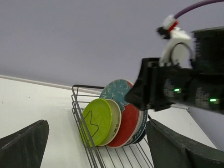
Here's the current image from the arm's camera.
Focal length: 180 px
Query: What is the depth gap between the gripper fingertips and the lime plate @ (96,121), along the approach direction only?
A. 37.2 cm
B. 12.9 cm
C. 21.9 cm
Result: C
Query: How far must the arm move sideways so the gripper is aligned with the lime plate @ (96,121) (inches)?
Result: Left 0.7 in.
